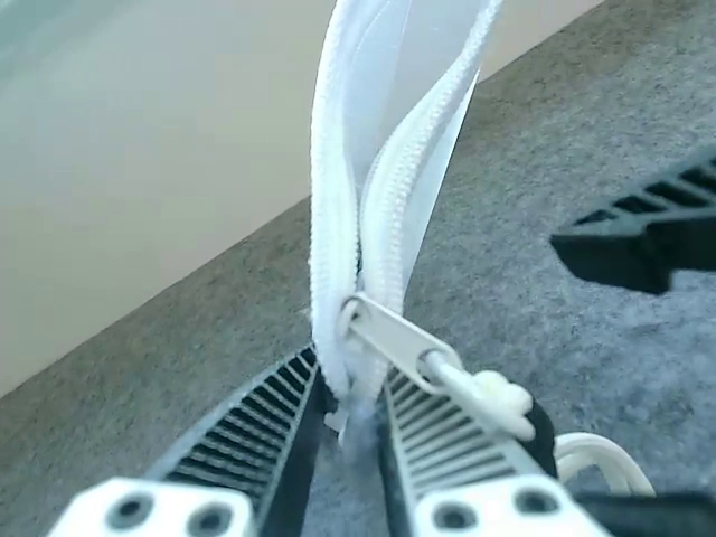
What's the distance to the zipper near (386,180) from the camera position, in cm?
11.8 cm.
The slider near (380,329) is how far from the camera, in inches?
4.3 in.
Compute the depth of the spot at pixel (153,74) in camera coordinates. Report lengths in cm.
40.4 cm.
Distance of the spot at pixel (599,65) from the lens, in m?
0.392 m.
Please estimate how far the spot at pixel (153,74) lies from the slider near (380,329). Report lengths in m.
0.377 m.
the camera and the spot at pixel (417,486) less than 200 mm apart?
Yes.
